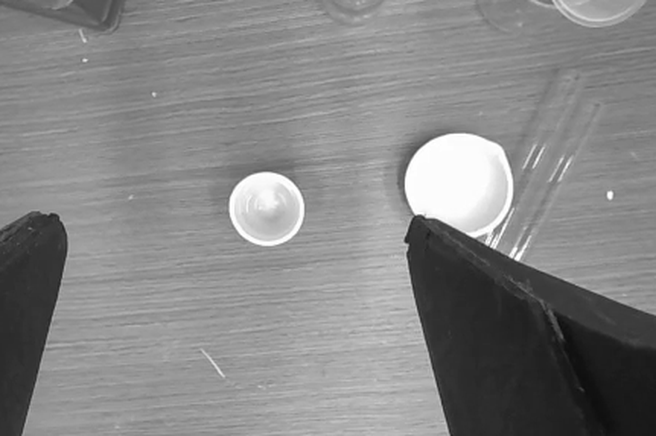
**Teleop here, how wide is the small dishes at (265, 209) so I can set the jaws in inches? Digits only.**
1.8

